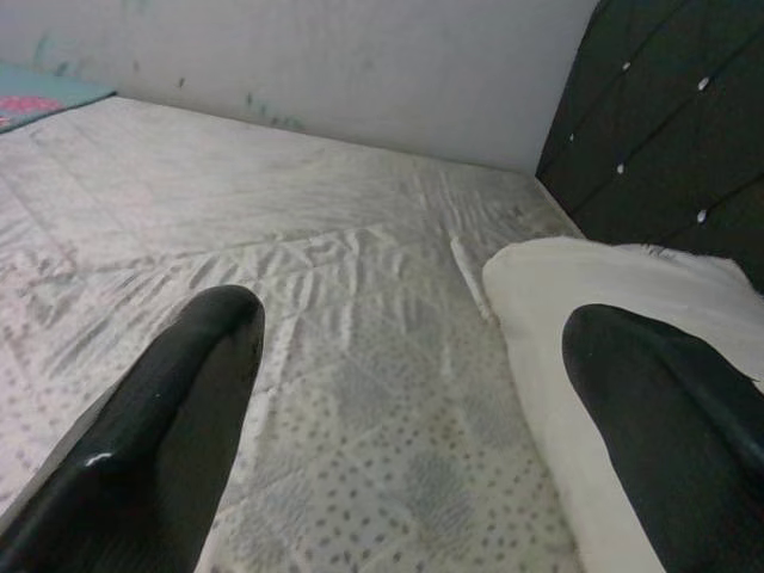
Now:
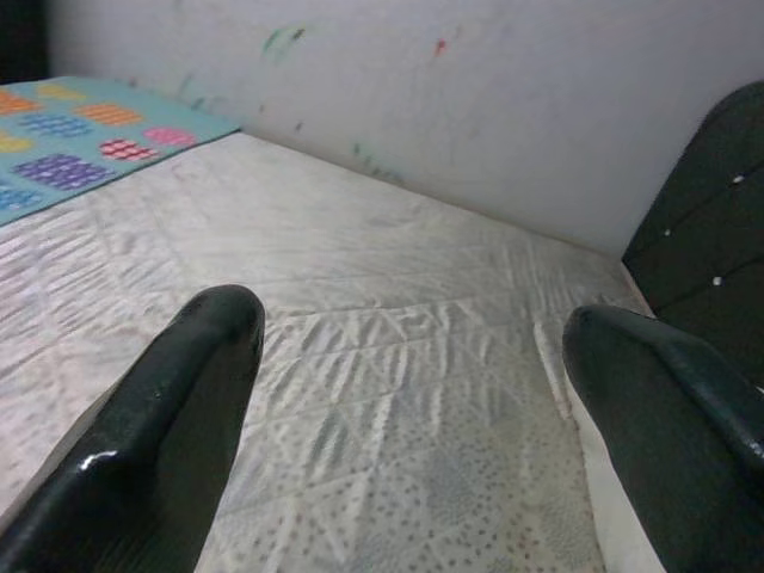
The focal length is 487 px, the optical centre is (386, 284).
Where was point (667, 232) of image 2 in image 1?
[572, 136]
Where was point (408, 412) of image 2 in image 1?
[315, 330]
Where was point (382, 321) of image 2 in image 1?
[284, 252]
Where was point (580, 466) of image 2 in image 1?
[504, 357]
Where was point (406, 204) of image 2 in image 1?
[309, 147]
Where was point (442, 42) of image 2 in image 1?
out of view
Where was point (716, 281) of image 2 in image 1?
[620, 169]
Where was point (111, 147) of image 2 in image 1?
out of view
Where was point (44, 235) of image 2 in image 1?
out of view
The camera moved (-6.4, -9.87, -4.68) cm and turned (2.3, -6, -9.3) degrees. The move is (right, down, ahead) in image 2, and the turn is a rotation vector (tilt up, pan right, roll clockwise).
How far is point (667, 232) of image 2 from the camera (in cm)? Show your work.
Same point in image 1: (572, 136)
Lens distortion: small
Corrected for the turn = (572, 136) rotated by (-2.3, 6, 9.3) degrees = (652, 188)
Parallax in y = 188 - 232 = -44 px
Pixels from centre = 188 - 284 = -96 px
Depth = (focal length * move down - pixels from centre * move ahead) / parallax = (487 * (-9.87) - (-96) * (-4.68)) / (-44) = (-4806.69 - 449.28) / (-44) = -5255.97 / (-44) = 119.5 cm
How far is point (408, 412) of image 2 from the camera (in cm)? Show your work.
Same point in image 1: (315, 330)
Lens distortion: small
Corrected for the turn = (315, 330) rotated by (-2.3, 6, 9.3) degrees = (358, 341)
Parallax in y = 341 - 412 = -71 px
Pixels from centre = 341 - 284 = 57 px
Depth = (focal length * move down - pixels from centre * move ahead) / parallax = (487 * (-9.87) - 57 * (-4.68)) / (-71) = (-4806.69 - (-266.76)) / (-71) = -4539.93 / (-71) = 63.9 cm
